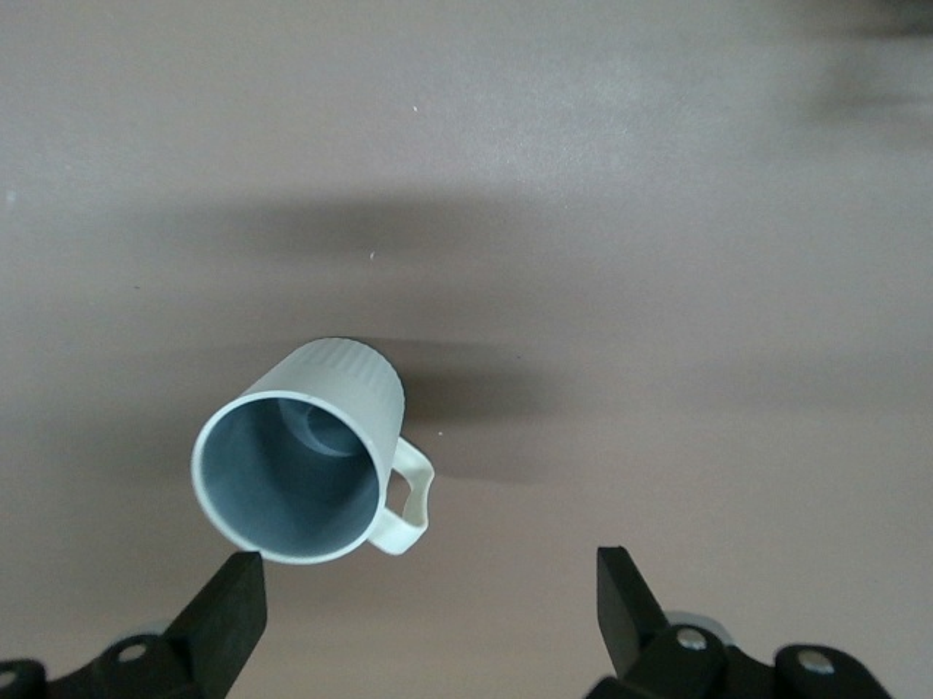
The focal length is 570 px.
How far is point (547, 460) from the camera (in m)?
0.344
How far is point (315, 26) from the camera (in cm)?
27.7
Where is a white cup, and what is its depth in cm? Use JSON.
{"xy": [293, 462], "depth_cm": 31.8}
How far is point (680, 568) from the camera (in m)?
0.365
